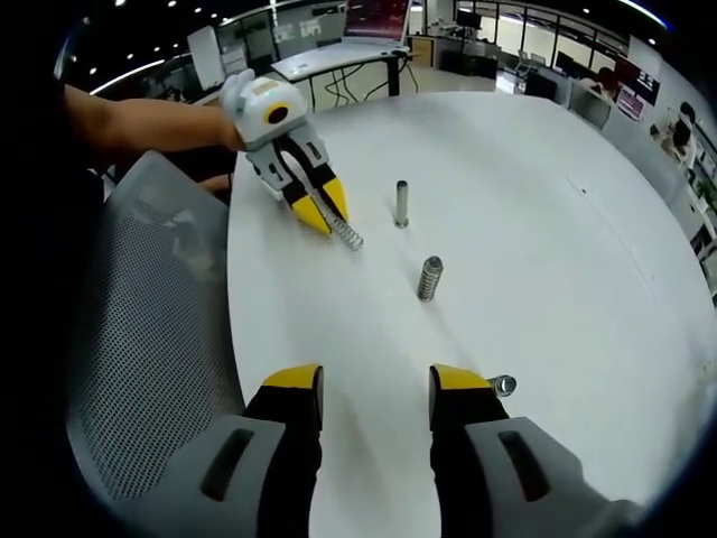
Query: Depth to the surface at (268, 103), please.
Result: I'd estimate 6.6 inches.
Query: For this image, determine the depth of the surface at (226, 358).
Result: 8.5 inches.
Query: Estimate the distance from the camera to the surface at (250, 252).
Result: I'd estimate 10.5 inches.
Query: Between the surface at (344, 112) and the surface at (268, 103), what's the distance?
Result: Just about 14.9 inches.
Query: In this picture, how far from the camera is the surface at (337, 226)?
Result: Estimated at 9.8 inches.
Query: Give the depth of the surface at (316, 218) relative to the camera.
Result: Around 9.4 inches.
